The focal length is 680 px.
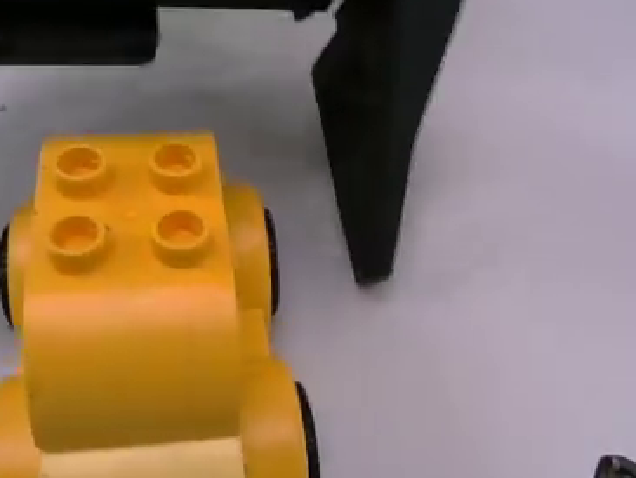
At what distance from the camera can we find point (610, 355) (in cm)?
17.7

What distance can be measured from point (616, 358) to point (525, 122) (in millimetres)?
93

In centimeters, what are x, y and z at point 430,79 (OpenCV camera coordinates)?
(2.6, -3.8, 16.5)

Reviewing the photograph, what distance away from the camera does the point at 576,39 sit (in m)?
0.28

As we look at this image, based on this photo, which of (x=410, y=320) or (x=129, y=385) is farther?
(x=410, y=320)

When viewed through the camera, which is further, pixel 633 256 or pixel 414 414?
pixel 633 256

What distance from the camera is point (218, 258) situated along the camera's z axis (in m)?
0.11

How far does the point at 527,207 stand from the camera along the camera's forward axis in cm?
21.1

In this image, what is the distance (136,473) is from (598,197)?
0.17 meters

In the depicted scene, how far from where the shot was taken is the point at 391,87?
162 millimetres

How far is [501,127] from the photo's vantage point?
235mm

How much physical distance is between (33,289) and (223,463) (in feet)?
0.13

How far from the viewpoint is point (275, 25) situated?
26.5cm

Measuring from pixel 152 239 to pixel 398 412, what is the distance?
3.12 inches

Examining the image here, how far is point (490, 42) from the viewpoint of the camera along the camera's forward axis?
0.27 metres

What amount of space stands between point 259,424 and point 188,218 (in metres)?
0.04

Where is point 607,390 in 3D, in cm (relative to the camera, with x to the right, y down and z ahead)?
(6.9, 3.6, 17.0)

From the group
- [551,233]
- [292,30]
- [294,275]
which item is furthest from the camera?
[292,30]

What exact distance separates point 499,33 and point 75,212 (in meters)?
0.21

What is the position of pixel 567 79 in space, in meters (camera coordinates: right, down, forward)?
(0.090, -0.058, 0.258)

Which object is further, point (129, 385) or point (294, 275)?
point (294, 275)

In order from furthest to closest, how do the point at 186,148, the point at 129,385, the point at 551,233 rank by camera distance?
the point at 551,233 → the point at 186,148 → the point at 129,385

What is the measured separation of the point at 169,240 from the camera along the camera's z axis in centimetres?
11.2
